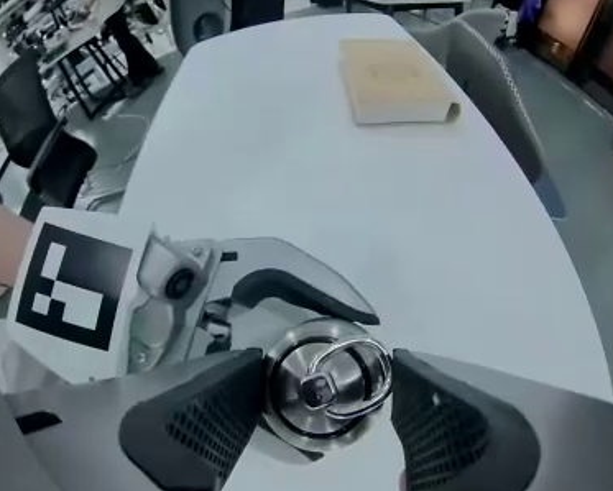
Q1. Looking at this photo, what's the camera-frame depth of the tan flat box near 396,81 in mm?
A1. 314

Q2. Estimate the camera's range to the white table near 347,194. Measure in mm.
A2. 293

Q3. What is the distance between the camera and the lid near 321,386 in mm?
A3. 90

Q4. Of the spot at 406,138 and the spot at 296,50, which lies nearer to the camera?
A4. spot at 406,138

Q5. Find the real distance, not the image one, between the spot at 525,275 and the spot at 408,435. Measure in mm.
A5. 249

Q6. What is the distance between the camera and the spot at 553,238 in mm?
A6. 224

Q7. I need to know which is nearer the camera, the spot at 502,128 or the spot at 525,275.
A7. spot at 525,275

